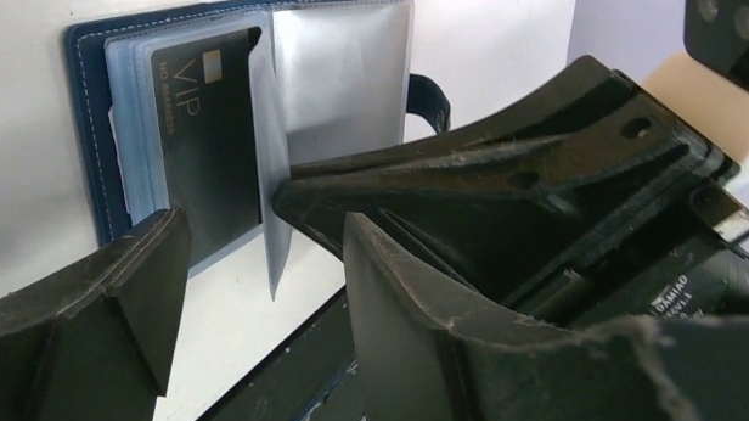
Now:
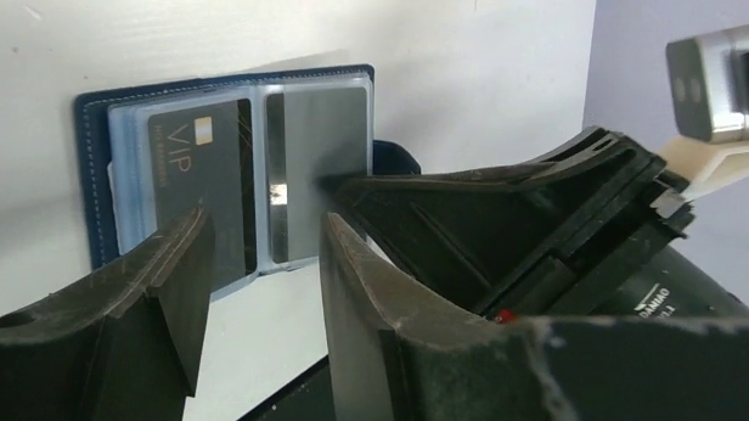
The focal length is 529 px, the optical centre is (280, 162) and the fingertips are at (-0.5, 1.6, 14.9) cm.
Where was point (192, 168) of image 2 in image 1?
[202, 111]
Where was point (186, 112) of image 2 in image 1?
[193, 45]
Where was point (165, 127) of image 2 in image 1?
[171, 63]
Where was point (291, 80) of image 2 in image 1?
[308, 5]
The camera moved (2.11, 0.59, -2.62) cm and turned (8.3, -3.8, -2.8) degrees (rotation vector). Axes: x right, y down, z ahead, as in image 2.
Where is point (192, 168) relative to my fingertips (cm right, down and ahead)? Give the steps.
Same point in image 1: (202, 111)
Lens distortion: small
Without the rotation = (202, 111) rotated by (-8.3, 3.8, 2.8) degrees = (239, 185)
Shift in x = 239 - 192 = 47 px
Pixels from centre = 239 - 280 = -41 px
Depth = (focal length * move right - pixels from centre * move ahead) / shift = (529 * 2.11 - (-41) * (-2.62)) / 47 = (1116.19 - 107.42) / 47 = 1008.77 / 47 = 21.5 cm
Right of the camera = (x - centre x) * depth / focal length = (192 - 280) * 21.5 / 529 = -3.6 cm
Down from the camera = (y - centre y) * depth / focal length = (168 - 162) * 21.5 / 529 = 0.2 cm
From the fingertips = (right, down, depth) - fingertips = (-3.6, 0.2, 21.5) - (-0.5, 1.6, 14.9) = (-3.1, -1.4, 6.6) cm
If I closed now, would that point be between the fingertips? no
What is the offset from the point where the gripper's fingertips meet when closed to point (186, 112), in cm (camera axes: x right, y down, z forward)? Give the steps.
Same point in image 1: (193, 45)
Lens distortion: small
Without the rotation = (193, 45) rotated by (-8.3, 3.8, 2.8) degrees = (234, 121)
Shift in x = 234 - 186 = 48 px
Pixels from centre = 234 - 280 = -46 px
Depth = (focal length * move right - pixels from centre * move ahead) / shift = (529 * 2.11 - (-46) * (-2.62)) / 48 = (1116.19 - 120.52) / 48 = 995.67 / 48 = 20.7 cm
Right of the camera = (x - centre x) * depth / focal length = (186 - 280) * 20.7 / 529 = -3.7 cm
Down from the camera = (y - centre y) * depth / focal length = (112 - 162) * 20.7 / 529 = -2.0 cm
From the fingertips = (right, down, depth) - fingertips = (-3.7, -2.0, 20.7) - (-0.5, 1.6, 14.9) = (-3.2, -3.6, 5.8) cm
If I closed now, would that point be between the fingertips? no
